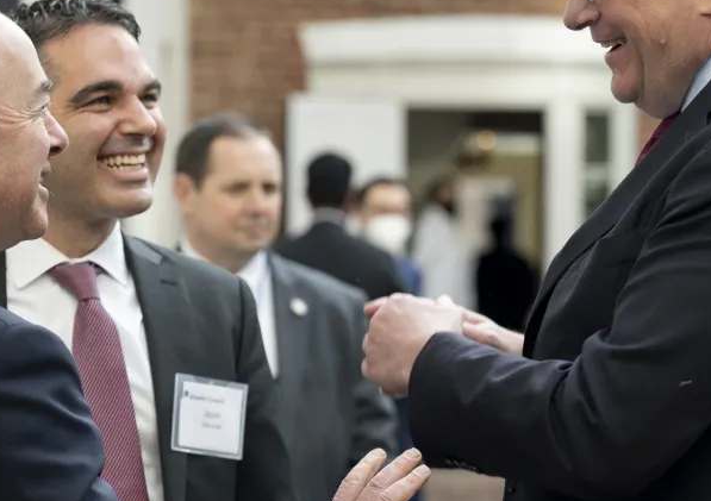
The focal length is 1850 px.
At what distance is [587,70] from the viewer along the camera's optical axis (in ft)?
53.9

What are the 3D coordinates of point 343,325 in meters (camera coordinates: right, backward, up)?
(-0.03, -5.40, -0.22)

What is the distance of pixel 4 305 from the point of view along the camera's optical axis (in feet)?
9.64

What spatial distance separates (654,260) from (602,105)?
14409 mm

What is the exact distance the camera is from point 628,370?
7.21ft

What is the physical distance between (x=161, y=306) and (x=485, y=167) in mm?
19638

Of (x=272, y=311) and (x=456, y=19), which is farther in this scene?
(x=456, y=19)

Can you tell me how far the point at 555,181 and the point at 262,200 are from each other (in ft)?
36.9

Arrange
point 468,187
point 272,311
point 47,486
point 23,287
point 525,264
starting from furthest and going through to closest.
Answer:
1. point 468,187
2. point 525,264
3. point 272,311
4. point 23,287
5. point 47,486

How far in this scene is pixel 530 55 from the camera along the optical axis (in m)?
16.2

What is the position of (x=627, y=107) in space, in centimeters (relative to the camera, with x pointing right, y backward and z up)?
(241, -1646, 127)

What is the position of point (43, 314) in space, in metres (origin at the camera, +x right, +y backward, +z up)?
(-0.49, -2.90, -0.10)

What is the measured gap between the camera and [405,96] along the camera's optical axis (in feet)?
53.2

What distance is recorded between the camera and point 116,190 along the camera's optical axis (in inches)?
117

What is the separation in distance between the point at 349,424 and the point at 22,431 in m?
3.39

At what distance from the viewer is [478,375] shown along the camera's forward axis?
7.78 ft

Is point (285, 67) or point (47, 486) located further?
point (285, 67)

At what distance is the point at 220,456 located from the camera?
287 cm

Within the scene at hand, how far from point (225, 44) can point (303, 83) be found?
30.7 inches

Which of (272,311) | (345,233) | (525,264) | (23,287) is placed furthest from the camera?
(525,264)

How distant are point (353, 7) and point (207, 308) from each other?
45.7ft

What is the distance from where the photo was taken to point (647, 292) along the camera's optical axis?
2230 mm

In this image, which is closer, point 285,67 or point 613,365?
point 613,365
